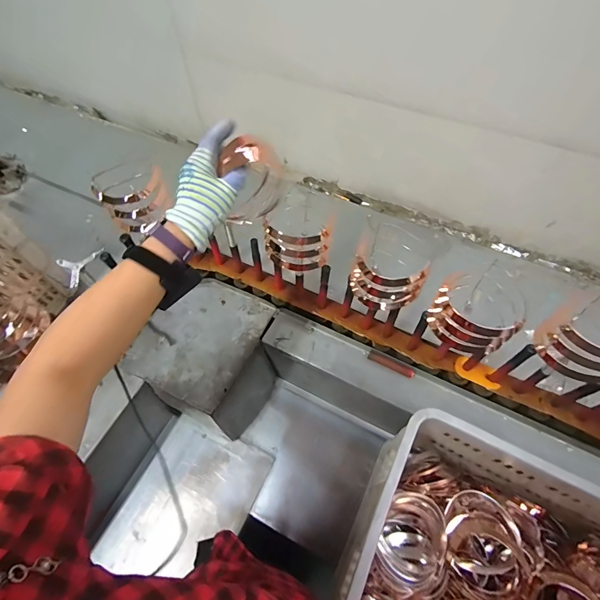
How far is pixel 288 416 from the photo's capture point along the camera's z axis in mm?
816

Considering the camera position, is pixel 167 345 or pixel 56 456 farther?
pixel 167 345

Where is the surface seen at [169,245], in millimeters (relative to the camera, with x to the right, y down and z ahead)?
(-157, -66, 419)

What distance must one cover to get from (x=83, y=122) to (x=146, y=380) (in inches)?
40.16

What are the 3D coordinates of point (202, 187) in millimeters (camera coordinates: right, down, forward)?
(-115, -133, 412)

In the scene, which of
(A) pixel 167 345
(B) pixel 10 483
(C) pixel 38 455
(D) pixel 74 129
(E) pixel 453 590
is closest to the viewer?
(B) pixel 10 483

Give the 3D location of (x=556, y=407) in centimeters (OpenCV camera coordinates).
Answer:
(46.7, 19.6, 63.5)

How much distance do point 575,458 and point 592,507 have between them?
10.9 cm

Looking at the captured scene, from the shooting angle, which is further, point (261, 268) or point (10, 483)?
point (261, 268)

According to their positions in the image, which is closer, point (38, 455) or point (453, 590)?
point (38, 455)

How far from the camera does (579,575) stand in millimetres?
567

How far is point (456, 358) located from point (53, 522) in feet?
2.157

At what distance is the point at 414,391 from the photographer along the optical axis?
2.242 ft

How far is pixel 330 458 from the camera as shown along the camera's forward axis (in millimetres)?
780

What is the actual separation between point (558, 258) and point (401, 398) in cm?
53.4

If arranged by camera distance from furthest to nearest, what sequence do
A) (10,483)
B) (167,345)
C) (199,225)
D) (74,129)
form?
(74,129) → (167,345) → (199,225) → (10,483)

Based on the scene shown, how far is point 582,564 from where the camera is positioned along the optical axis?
0.570 metres

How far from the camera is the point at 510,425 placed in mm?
634

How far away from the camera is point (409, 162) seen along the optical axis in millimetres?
847

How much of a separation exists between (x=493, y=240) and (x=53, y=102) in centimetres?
155.8

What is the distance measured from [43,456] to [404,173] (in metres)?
0.870

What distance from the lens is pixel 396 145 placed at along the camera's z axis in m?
0.841

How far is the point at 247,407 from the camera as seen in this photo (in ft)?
2.568
